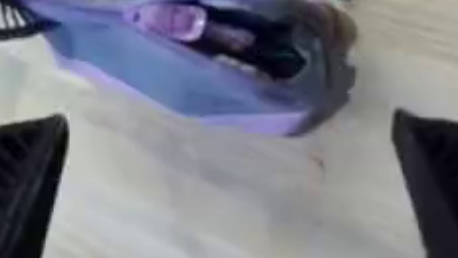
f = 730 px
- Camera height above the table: 15 inches.
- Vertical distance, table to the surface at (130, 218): 0 inches.
